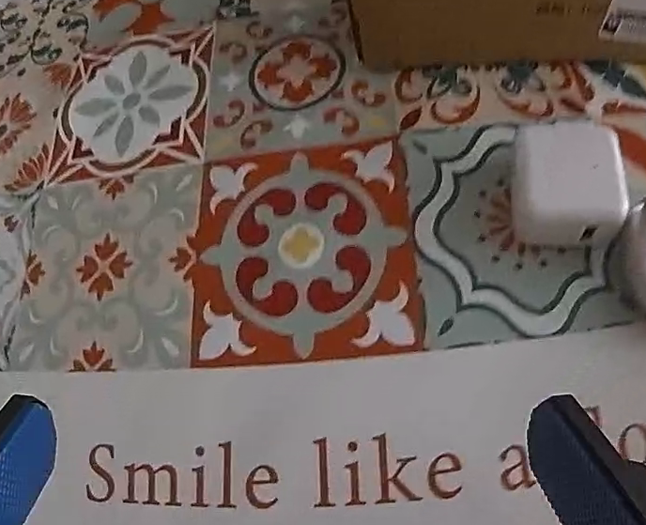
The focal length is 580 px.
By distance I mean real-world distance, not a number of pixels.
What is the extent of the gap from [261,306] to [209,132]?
0.097 metres

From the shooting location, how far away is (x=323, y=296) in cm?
22.9

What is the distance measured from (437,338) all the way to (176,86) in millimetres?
189

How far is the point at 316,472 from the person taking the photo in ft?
0.657

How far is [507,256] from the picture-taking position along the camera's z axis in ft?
0.732

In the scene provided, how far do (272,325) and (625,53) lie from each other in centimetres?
21.3

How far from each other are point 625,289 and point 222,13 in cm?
26.1

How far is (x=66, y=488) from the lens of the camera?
0.210 meters

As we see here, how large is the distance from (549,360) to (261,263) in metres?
0.122

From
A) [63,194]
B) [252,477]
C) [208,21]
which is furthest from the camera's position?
[208,21]

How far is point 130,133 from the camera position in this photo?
283 mm

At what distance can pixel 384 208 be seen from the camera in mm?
241

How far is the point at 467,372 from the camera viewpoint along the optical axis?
0.679 ft

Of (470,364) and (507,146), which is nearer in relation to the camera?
(470,364)

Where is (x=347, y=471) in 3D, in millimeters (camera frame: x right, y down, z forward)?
(9, 75, 199)

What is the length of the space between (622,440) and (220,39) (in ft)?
0.916

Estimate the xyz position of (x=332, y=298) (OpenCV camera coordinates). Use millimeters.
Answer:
(4, 14, 228)

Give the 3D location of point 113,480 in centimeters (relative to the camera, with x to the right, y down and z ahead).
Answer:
(-8.3, 8.8, 20.9)

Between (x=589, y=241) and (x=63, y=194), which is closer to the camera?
(x=589, y=241)

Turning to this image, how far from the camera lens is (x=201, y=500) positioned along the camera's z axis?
202 mm

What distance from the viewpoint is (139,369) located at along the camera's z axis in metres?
0.228

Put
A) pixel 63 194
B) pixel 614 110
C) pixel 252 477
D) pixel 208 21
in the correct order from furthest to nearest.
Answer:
pixel 208 21, pixel 63 194, pixel 614 110, pixel 252 477
